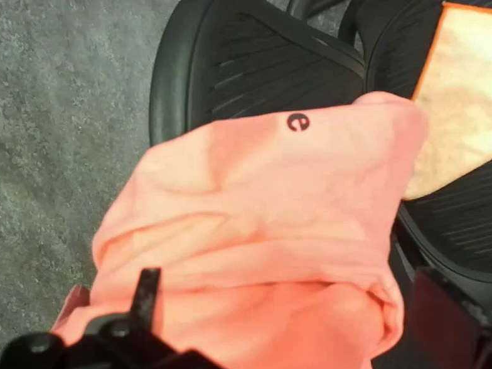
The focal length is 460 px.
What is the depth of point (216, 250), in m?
0.207
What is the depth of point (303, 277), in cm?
19.9
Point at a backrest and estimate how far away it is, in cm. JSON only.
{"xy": [244, 64], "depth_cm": 26.6}
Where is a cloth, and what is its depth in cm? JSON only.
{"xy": [255, 206], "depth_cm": 21.8}
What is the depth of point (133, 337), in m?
0.113
